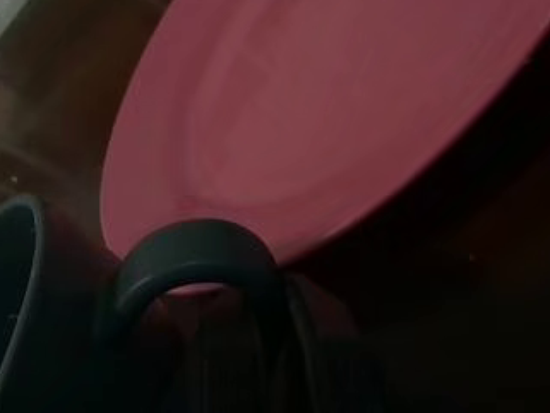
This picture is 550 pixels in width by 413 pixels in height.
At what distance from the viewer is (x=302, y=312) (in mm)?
88

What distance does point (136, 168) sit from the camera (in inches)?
10.54

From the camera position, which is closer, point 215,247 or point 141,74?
point 215,247

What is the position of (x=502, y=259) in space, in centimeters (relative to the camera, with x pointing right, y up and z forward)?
(4.5, -1.0, 14.3)

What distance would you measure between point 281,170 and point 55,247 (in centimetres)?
11.8

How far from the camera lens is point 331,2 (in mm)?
247

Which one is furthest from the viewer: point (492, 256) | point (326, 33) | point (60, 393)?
point (326, 33)

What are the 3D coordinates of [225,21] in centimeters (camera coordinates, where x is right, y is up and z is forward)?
(-2.1, 7.9, 29.8)

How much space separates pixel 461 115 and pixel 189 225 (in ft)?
0.211

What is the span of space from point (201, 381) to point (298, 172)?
5.20 inches

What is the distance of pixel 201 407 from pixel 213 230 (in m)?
0.037

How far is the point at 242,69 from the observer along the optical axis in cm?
27.3

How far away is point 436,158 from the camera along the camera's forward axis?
0.141m

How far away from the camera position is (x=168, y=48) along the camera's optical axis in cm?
30.4

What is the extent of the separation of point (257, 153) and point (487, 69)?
97 mm

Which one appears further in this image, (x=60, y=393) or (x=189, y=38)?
(x=189, y=38)

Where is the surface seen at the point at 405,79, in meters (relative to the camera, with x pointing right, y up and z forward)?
(0.033, 0.033, 0.186)

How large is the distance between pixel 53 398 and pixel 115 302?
0.056 ft

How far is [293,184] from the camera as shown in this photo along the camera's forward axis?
20.3 cm

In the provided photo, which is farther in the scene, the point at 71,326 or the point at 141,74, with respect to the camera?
the point at 141,74

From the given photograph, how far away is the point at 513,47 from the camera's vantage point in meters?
0.142

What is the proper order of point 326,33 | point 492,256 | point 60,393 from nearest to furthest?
point 60,393, point 492,256, point 326,33

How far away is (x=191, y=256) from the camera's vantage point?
100 mm
